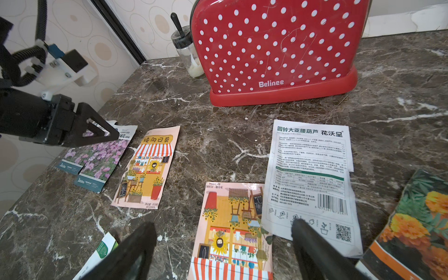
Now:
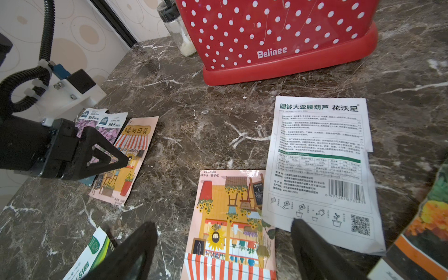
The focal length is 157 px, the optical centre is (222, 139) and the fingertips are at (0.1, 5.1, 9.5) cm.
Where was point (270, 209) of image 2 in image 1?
[268, 218]
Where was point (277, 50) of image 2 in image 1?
[276, 81]
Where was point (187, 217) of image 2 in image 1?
[193, 225]
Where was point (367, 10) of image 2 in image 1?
[347, 58]
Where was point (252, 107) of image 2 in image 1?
[253, 127]
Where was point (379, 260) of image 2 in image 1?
[357, 262]
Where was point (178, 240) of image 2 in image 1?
[185, 246]
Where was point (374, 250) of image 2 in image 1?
[354, 253]
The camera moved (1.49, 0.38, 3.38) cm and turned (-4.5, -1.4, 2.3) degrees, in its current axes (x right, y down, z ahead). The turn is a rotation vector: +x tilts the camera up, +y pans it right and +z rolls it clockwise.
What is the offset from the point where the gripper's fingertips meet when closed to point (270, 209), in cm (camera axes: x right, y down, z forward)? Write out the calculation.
In image 1: (268, 218)
Lens distortion: small
With the camera's turn undone = (268, 218) rotated by (4.5, 1.4, -2.3) degrees = (273, 202)
Disparity in y = 202 - 209 = -7 px, too small to triangulate
Estimated depth ~ 18.1 cm
Right of the camera ~ 5.5 cm
Down from the camera ~ 7.6 cm
From the fingertips = (right, down, depth) - fingertips = (5.5, 7.6, 18.1) - (0.1, 5.1, 9.5) = (5.4, 2.5, 8.6) cm
Would the fingertips close on that exact spot? no
